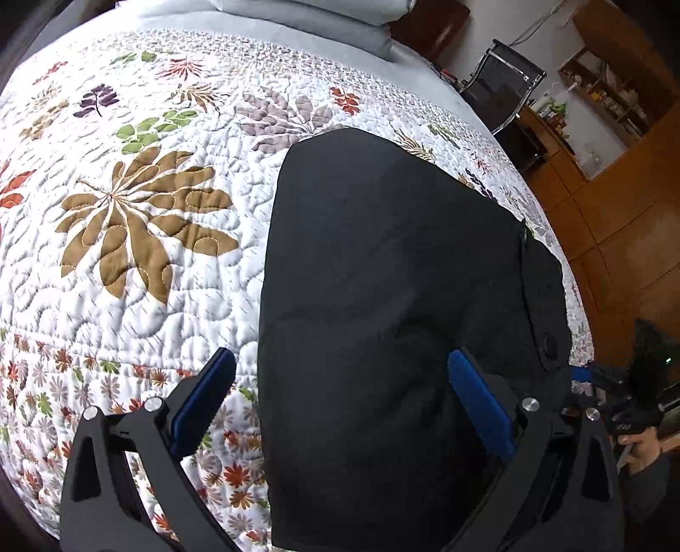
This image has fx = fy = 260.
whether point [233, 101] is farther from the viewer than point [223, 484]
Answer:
Yes.
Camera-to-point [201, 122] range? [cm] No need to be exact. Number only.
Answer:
20
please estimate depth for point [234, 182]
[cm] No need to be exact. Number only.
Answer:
19
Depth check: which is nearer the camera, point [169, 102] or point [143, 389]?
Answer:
point [143, 389]
